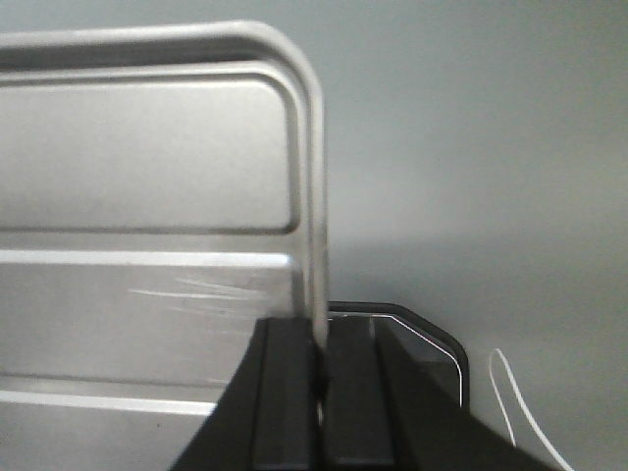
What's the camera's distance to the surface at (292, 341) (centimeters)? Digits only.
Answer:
10.8
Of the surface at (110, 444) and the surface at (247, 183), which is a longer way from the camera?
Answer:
surface at (110, 444)
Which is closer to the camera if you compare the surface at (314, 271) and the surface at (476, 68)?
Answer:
surface at (314, 271)
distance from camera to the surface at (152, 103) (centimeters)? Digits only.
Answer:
12.0
